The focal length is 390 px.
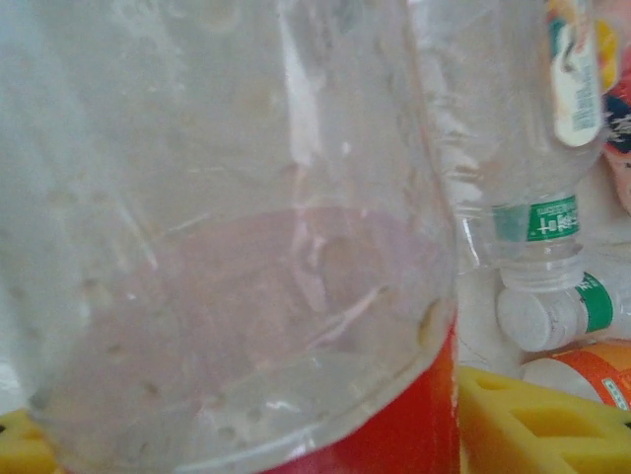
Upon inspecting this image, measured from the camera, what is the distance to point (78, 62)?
15.3 centimetres

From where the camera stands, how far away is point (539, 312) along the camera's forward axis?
8.24 inches

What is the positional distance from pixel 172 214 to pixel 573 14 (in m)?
0.198

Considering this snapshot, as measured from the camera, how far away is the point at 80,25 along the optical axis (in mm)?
151

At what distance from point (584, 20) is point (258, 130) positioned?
0.506 ft

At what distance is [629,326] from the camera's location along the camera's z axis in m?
0.225

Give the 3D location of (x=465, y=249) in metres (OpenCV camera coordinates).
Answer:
(0.092, 0.006, 0.227)

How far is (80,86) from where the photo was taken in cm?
15.5

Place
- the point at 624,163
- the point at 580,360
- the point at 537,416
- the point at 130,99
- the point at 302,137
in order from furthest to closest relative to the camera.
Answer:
the point at 624,163
the point at 580,360
the point at 302,137
the point at 130,99
the point at 537,416

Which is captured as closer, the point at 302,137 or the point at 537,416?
the point at 537,416

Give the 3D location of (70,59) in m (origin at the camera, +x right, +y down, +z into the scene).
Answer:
(-0.095, -0.071, 0.152)

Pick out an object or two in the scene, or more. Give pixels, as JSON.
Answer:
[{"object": "clear red-labelled bottle", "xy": [237, 247]}]

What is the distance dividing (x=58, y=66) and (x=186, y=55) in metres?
0.050

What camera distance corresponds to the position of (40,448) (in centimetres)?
5.7

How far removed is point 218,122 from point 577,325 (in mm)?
216

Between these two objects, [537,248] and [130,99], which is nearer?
[130,99]

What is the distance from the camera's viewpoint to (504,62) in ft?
0.587

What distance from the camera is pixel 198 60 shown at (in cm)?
16.9
